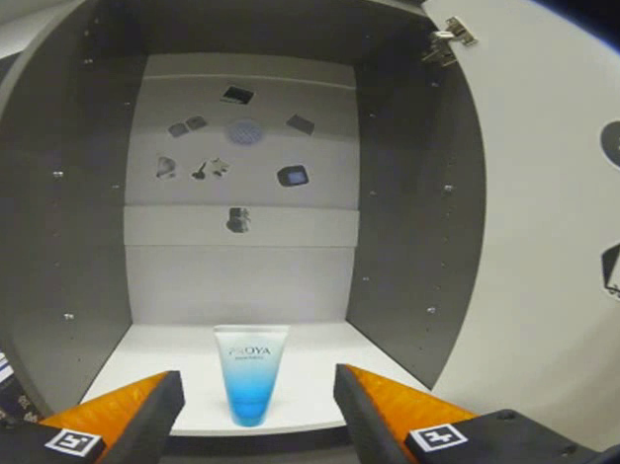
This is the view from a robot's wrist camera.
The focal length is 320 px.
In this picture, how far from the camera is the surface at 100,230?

About 13.6 inches.

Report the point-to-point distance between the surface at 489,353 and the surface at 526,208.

About 5.4 inches.

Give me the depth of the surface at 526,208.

About 8.2 inches.

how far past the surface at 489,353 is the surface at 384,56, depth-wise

About 8.0 inches.

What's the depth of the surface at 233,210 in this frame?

About 19.8 inches.

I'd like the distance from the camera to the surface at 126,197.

About 17.8 inches.

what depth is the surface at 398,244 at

About 16.5 inches.

